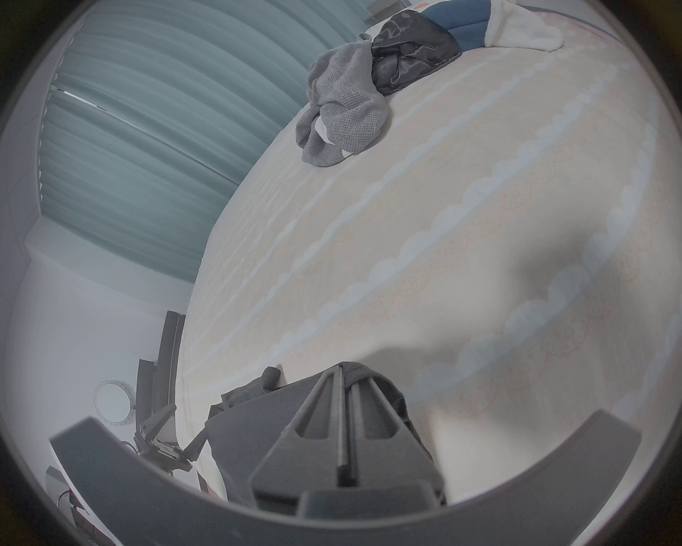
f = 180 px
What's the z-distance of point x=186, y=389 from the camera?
Estimated at 446 mm.
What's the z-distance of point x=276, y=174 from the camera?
Estimated at 434 mm.
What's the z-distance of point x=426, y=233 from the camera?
Estimated at 116 mm.
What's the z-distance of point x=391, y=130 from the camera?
Estimated at 180 mm.
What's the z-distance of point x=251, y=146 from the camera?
Estimated at 1123 mm.
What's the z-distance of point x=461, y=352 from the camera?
Estimated at 81 mm.
